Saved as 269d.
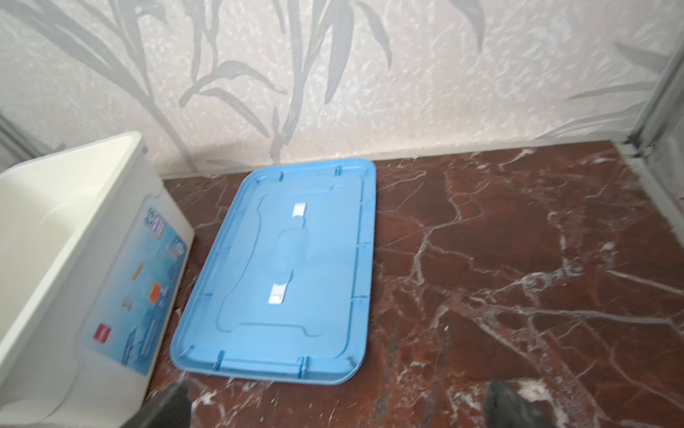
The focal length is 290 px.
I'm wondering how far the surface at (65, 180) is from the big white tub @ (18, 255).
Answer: 11 cm
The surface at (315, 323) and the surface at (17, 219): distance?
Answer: 45 cm
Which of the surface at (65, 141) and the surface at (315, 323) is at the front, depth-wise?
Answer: the surface at (315, 323)
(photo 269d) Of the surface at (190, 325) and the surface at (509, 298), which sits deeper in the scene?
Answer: the surface at (190, 325)
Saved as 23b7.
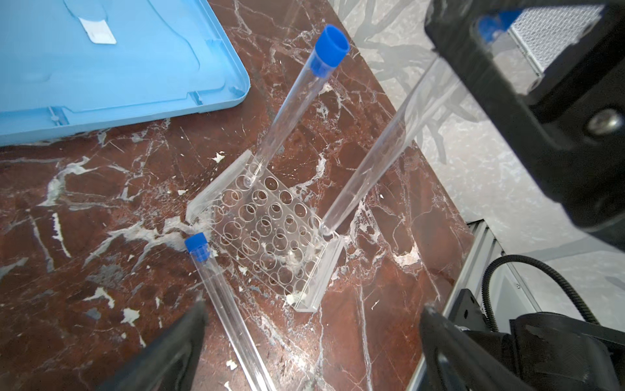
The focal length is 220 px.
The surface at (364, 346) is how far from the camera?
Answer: 24 cm
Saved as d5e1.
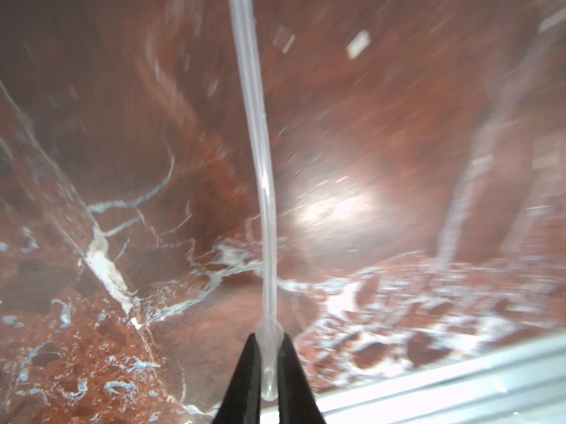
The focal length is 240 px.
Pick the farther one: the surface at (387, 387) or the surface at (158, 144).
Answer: the surface at (387, 387)
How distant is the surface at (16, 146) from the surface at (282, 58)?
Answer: 11 cm
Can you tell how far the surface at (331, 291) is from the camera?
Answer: 13 cm
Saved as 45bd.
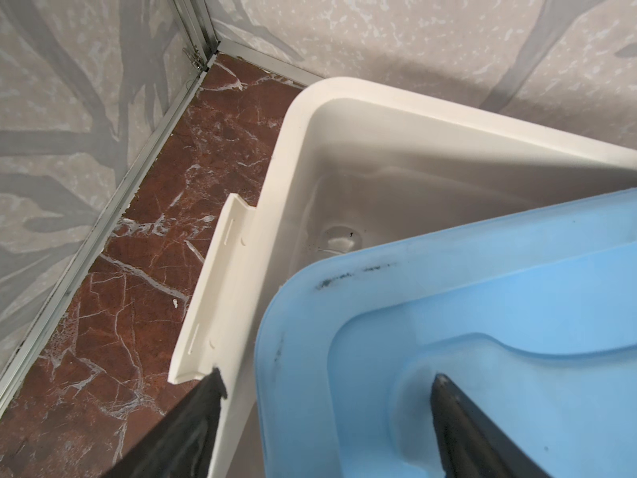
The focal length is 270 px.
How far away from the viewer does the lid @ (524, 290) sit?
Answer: 10 cm
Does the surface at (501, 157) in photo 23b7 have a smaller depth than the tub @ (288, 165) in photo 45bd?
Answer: nope
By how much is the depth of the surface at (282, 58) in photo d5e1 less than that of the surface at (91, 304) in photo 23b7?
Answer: 6 cm
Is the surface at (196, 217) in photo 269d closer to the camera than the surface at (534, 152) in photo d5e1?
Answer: nope
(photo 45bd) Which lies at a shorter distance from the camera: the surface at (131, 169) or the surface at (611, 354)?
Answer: the surface at (611, 354)
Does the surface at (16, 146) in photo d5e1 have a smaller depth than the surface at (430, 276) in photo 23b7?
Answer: yep
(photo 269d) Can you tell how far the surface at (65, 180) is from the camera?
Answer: 42 cm
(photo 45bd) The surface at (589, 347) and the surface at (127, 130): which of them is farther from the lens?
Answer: the surface at (127, 130)
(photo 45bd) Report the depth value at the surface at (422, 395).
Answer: 9 cm
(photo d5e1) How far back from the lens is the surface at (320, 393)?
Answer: 16 cm
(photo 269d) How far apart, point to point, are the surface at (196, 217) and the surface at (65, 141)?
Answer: 42 cm
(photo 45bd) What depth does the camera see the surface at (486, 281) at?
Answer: 10 cm
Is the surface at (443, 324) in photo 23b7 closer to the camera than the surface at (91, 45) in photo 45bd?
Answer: yep
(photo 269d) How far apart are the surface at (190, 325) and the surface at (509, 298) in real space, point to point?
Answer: 39 cm
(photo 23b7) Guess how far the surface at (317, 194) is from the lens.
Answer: 28 cm
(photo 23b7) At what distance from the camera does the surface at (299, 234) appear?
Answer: 25 cm
